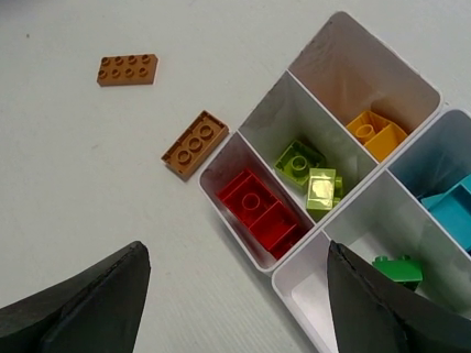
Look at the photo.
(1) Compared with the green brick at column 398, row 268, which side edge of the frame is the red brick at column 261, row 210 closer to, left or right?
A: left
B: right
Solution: A
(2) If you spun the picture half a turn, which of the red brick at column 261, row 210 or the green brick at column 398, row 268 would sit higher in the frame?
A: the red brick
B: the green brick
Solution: B
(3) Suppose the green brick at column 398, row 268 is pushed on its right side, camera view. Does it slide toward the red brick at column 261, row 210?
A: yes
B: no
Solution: A
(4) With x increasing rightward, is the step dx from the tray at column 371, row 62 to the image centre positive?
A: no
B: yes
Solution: A
